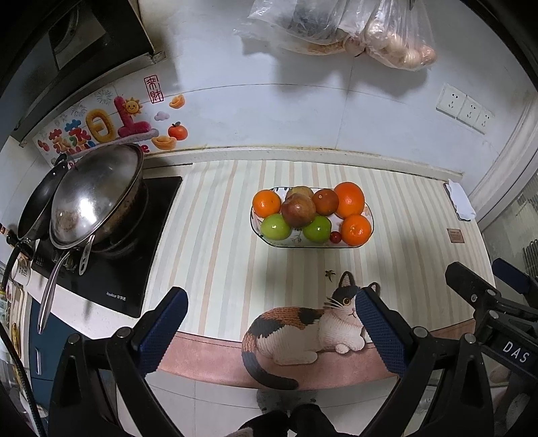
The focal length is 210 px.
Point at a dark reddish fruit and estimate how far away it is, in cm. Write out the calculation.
Position in the image: (325, 201)
Edges: (322, 189), (330, 215)
Size in the image = √((330 − 322)² + (215 − 189)²) = 27 px
Actual size ≈ 5.2 cm
Depth = focal length × actual size ÷ size in the image = 210 × 5.2 ÷ 27 = 40.4 cm
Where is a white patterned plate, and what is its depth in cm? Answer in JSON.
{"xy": [255, 226], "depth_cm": 42.6}
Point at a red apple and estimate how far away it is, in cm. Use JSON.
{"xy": [299, 210], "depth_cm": 35.5}
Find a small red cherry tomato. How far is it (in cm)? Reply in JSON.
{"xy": [335, 237], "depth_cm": 40.2}
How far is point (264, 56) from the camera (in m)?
0.319
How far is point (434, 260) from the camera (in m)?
0.394
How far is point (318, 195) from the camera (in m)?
0.387
